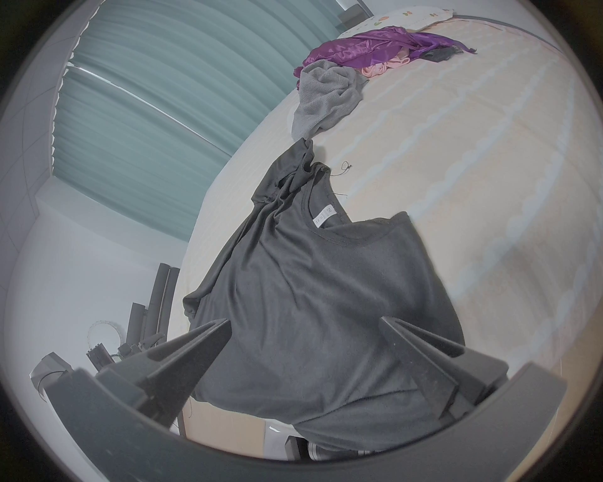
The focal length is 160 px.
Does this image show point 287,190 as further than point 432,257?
Yes

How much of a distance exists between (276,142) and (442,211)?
525 mm

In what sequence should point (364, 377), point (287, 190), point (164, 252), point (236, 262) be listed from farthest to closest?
point (164, 252), point (236, 262), point (287, 190), point (364, 377)

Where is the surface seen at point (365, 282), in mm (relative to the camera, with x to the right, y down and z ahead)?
(57, 37, 136)

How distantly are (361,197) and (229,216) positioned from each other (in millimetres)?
434

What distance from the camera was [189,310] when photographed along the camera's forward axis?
0.386m

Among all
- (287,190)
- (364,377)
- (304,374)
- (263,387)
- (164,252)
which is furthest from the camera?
(164,252)

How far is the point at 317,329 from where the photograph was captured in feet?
0.484

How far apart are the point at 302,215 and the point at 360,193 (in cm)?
8.8

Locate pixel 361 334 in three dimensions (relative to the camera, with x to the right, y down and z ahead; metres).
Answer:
(0.050, 0.077, 0.119)

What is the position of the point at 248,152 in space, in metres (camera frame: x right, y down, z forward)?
(-0.272, -0.452, 0.748)

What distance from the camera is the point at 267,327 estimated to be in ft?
0.638

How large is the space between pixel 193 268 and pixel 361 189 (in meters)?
0.700

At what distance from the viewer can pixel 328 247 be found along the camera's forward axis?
0.597ft

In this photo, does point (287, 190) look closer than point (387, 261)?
No

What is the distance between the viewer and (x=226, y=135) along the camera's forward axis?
1.269 metres

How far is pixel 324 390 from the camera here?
0.115 metres

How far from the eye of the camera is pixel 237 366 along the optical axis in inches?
7.92

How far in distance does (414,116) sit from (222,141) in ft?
5.412

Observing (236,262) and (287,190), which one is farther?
(236,262)

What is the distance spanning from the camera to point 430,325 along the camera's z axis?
0.090 metres

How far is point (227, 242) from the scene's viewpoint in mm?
391

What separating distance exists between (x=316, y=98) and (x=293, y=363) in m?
0.442
